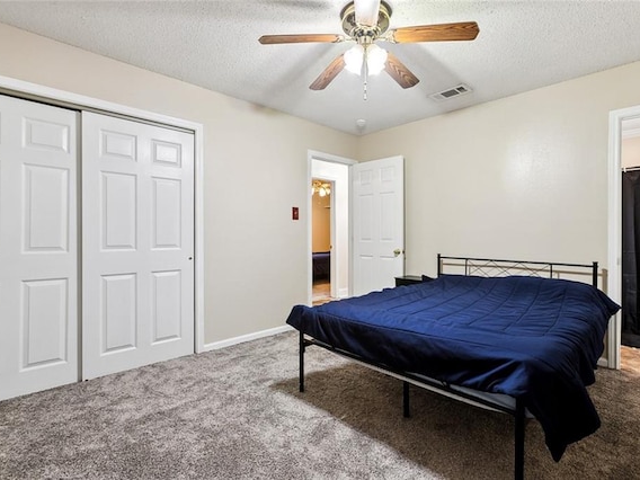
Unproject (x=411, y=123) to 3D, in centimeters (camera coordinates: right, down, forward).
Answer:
(114, -145, 418)

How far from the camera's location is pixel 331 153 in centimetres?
447

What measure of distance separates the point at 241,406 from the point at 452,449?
4.25ft

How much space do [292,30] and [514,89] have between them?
223 cm

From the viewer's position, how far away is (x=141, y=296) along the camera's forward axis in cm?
294

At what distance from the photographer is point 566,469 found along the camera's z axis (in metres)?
1.59

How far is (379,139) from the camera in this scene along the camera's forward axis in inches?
180

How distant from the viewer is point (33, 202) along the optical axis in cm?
245

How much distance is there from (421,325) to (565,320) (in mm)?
850

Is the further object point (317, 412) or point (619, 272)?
point (619, 272)

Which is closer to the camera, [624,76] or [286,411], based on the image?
[286,411]

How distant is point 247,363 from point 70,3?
9.32ft

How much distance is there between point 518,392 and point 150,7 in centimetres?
288

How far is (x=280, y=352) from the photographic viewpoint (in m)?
3.27

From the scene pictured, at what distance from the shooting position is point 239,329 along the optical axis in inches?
140

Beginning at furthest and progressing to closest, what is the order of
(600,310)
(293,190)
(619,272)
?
(293,190) > (619,272) > (600,310)

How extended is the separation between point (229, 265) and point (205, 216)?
1.80ft

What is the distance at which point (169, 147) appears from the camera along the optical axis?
122 inches

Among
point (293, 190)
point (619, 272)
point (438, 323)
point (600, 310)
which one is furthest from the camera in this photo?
point (293, 190)

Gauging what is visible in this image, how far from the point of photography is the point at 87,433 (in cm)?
195

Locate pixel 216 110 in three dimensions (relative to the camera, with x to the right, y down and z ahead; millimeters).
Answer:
(-1023, -1284, 3381)

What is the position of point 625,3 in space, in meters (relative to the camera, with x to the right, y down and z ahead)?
(1.86, -1.43, 2.02)

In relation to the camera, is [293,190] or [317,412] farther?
[293,190]
